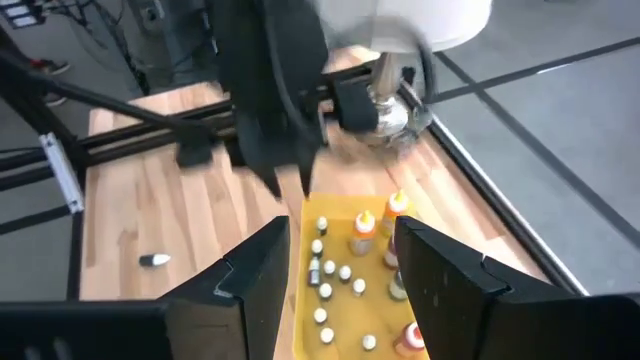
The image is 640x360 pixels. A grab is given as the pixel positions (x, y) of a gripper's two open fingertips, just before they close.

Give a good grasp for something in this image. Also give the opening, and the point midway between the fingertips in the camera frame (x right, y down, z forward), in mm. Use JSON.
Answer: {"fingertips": [[349, 232], [378, 224]], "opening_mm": 48, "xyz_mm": [71, 79, 502]}

